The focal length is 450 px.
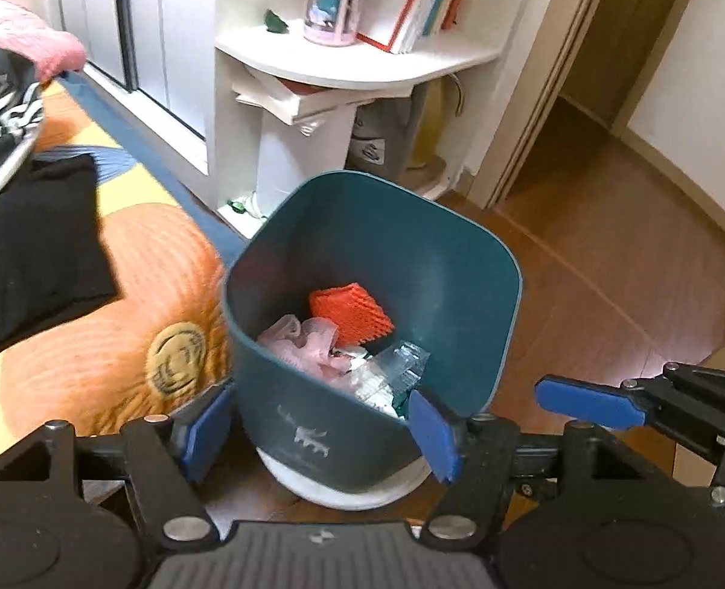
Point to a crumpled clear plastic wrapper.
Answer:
(395, 369)

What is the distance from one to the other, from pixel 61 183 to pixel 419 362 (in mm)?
460

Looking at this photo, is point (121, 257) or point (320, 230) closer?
point (121, 257)

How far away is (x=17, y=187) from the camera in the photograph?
34.2 cm

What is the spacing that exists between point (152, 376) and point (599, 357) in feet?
3.08

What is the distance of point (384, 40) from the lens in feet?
2.25

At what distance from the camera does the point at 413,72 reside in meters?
0.68

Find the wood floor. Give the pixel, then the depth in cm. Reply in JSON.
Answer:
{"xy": [597, 278], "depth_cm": 109.3}

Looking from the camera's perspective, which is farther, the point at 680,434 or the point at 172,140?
the point at 172,140

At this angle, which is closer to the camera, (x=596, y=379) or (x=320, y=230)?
(x=320, y=230)

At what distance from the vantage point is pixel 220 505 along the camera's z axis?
0.62m

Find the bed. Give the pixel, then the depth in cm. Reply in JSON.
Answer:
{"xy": [84, 344], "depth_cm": 33.5}

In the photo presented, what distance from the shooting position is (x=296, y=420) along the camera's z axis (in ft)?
1.24

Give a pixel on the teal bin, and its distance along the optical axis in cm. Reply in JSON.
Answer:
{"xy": [441, 288], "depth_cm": 49.2}

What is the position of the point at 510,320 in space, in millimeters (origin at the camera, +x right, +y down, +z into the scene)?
(125, 22, 367)

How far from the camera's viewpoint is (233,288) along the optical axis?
0.35 m

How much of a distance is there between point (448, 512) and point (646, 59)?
200.0 centimetres

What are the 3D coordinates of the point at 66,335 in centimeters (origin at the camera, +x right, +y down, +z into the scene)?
(-25.5, 3.7, 33.1)

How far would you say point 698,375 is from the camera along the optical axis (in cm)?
17.0

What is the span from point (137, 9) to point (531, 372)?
1190 millimetres

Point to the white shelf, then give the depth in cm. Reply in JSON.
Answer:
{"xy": [356, 61], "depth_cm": 65.3}

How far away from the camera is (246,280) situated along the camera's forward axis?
376 mm
